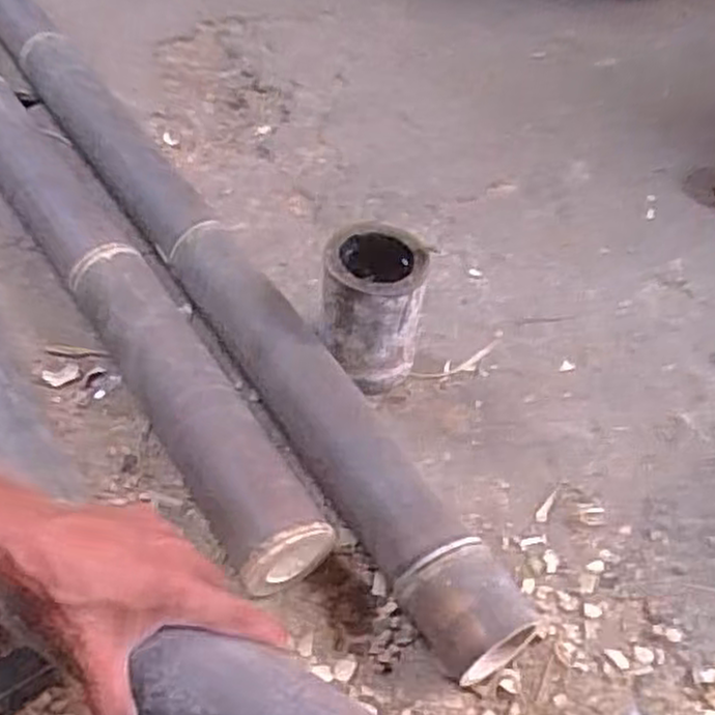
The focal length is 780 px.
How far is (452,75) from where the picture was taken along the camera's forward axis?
1.227 metres

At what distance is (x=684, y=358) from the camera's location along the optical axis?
85.6 cm

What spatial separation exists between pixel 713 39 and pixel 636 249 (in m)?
0.528

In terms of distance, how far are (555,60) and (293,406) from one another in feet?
2.830

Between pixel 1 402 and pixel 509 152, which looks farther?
pixel 509 152

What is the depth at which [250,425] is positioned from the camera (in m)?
0.672

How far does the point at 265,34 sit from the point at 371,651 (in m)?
1.067

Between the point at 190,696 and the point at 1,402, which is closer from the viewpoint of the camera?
the point at 190,696

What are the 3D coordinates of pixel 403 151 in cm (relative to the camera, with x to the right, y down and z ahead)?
(6.3, -28.0, 107.1)

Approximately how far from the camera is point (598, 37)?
131.3cm

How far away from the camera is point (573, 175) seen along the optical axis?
1053 mm

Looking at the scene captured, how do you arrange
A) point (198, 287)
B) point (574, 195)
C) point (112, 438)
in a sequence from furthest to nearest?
1. point (574, 195)
2. point (198, 287)
3. point (112, 438)

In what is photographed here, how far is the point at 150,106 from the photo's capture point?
3.752 ft

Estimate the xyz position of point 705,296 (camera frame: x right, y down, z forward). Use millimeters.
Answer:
(413, -71, 931)

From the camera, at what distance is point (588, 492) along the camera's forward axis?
2.403 feet

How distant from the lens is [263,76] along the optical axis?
1209 mm

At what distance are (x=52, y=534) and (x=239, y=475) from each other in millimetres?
206

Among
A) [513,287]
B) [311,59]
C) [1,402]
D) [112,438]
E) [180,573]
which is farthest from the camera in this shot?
[311,59]

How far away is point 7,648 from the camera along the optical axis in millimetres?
592

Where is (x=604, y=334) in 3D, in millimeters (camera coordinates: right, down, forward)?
(277, -25, 876)

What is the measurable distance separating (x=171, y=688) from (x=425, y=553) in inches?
8.66

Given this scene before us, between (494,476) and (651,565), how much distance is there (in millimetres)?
156
